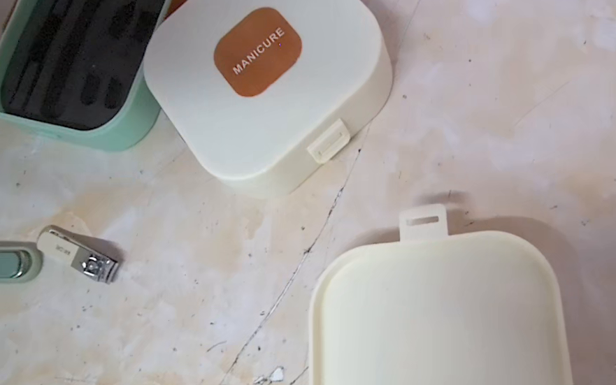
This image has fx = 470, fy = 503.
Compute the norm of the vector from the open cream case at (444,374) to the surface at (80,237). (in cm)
21.6 cm
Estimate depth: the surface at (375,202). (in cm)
23.5 cm
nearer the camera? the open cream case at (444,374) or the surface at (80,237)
the open cream case at (444,374)
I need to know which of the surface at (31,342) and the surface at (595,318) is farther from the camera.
the surface at (31,342)
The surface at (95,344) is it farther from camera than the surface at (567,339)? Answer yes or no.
yes
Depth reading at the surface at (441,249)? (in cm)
20.7 cm
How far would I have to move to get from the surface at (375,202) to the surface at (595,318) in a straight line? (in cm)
11.3 cm
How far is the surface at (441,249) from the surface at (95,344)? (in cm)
18.7 cm
